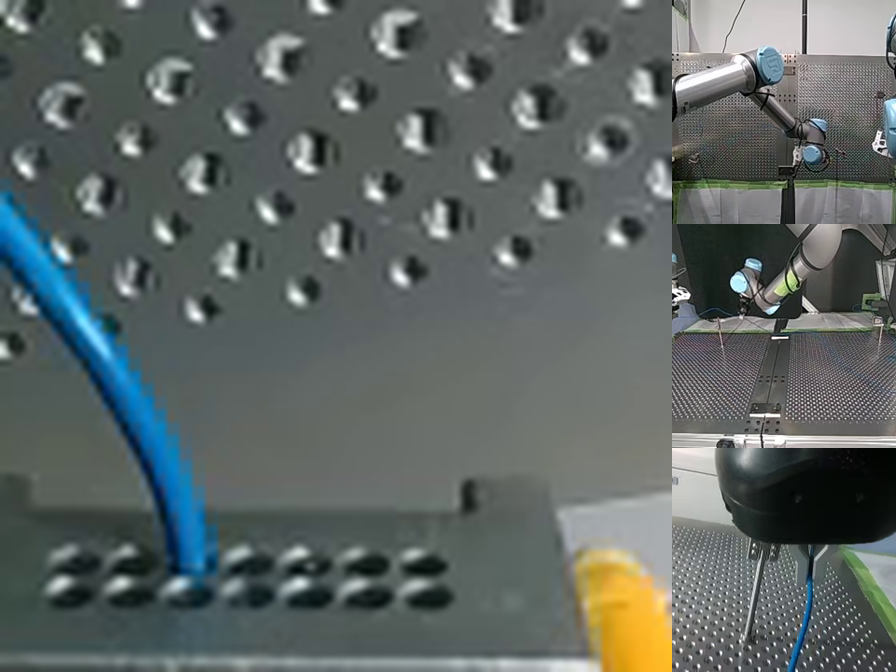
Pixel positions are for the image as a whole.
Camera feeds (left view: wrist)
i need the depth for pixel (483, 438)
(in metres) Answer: 0.386 m
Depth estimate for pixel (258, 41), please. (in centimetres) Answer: 32.8 cm
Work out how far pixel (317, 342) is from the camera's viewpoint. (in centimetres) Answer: 37.1 cm
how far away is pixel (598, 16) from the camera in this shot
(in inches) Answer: 12.7 in
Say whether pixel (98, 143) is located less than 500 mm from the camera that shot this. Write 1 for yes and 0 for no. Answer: 1
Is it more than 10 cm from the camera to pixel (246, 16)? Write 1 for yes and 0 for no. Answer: 1
